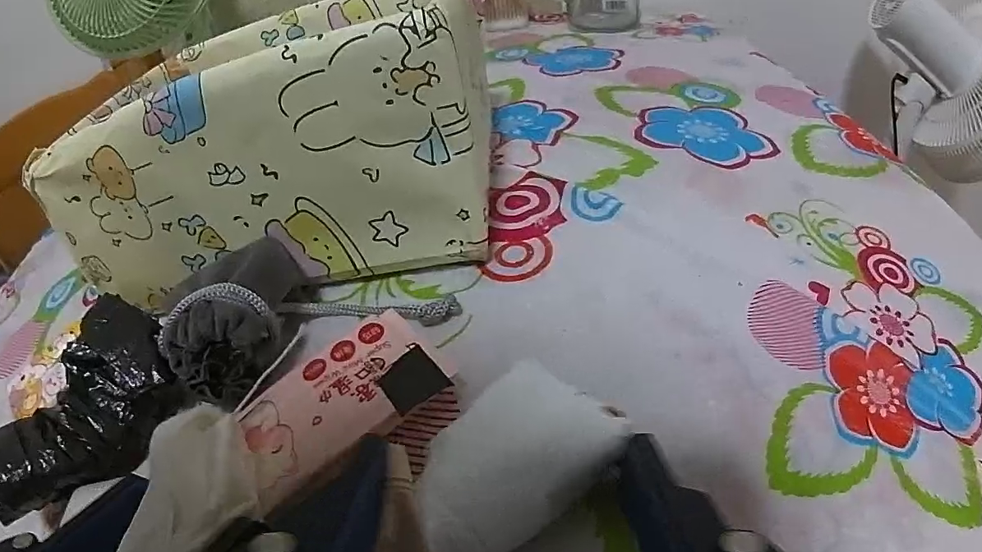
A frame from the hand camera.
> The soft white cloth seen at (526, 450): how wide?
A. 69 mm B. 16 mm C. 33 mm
C.
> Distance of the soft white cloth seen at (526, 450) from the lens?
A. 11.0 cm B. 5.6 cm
A.
